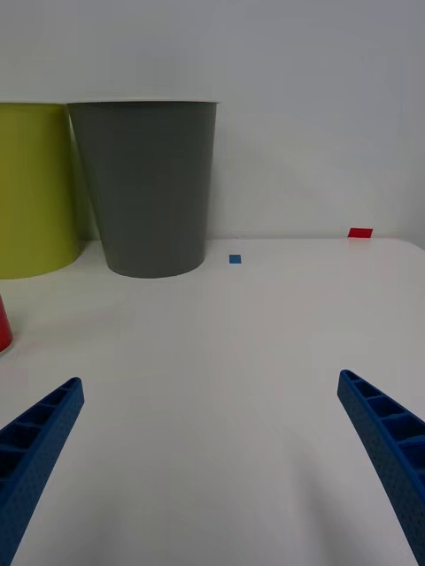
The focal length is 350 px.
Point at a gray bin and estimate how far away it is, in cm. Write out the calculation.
Pixel: (148, 183)
Edge pixels: (142, 102), (142, 277)
Size in pixels = 277 - 102 = 175 px
Actual size ~ 22.7 cm
Distance from the camera = focal length * actual size / size in pixels = 350 * 22.7 / 175 = 45.4 cm
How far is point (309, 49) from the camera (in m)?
0.526
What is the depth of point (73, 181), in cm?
53.3
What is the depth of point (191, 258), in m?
0.518
